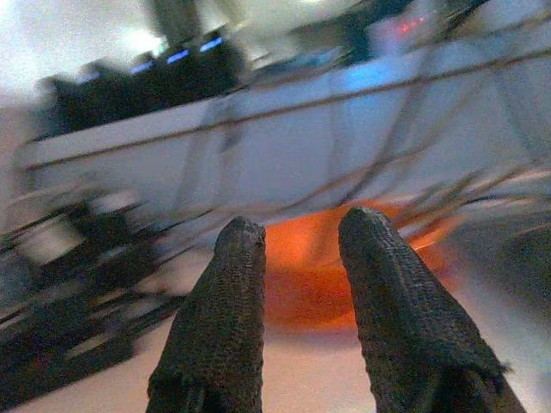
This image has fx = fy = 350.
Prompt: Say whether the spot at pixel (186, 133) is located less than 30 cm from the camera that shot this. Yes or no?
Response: no

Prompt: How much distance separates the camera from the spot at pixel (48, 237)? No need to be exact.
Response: I'd say 43 cm.

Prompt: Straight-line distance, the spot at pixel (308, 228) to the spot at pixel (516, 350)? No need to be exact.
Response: Straight line: 23 cm.

